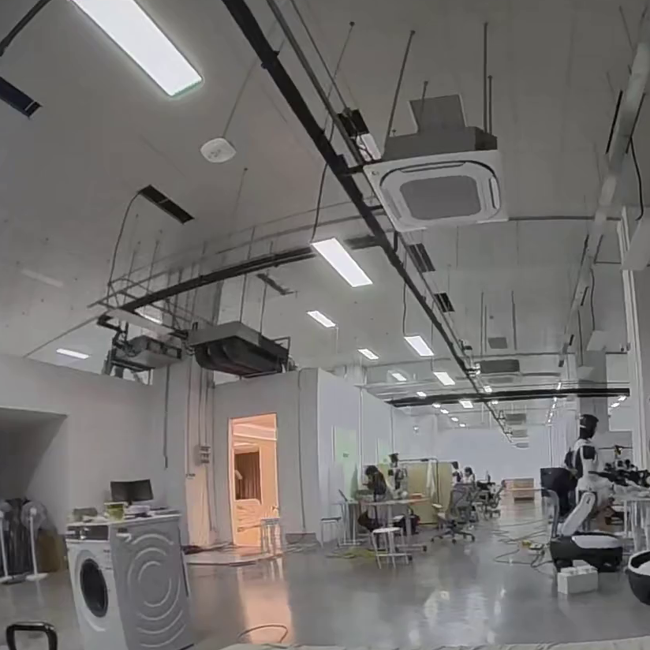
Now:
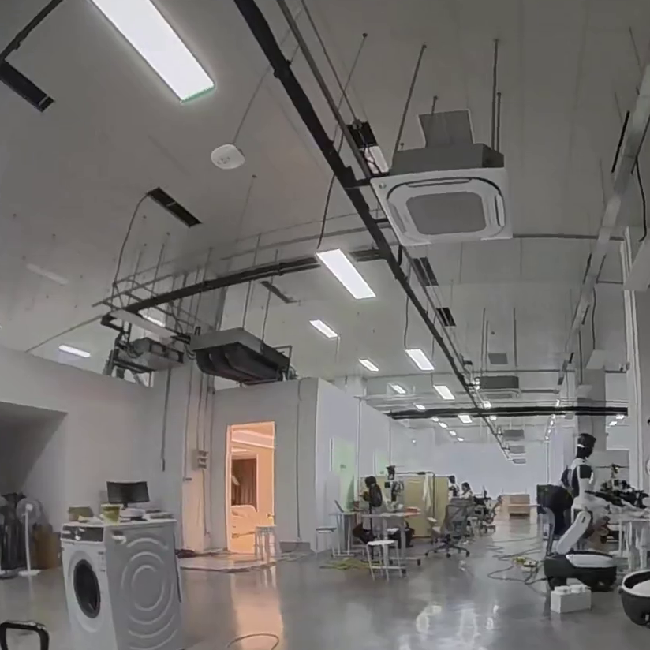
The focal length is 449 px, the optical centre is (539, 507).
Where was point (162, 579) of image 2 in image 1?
[168, 575]
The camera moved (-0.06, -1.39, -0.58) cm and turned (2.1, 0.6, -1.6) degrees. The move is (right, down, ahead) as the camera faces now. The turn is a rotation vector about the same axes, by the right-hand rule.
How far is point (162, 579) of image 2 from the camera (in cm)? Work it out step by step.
Same point in image 1: (168, 575)
Lens distortion: too large to triangulate
Estimated depth: about 211.4 cm
